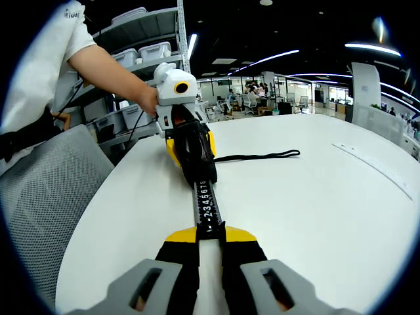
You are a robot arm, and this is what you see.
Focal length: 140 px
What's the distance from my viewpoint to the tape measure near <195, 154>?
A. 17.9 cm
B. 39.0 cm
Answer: A
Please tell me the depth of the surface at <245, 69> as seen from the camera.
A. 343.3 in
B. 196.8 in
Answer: B
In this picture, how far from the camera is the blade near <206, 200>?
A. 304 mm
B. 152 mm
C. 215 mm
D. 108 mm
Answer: B
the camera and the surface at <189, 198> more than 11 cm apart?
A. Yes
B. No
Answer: A
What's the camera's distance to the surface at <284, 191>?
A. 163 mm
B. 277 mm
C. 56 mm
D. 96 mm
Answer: A
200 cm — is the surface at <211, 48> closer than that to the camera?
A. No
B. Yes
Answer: A
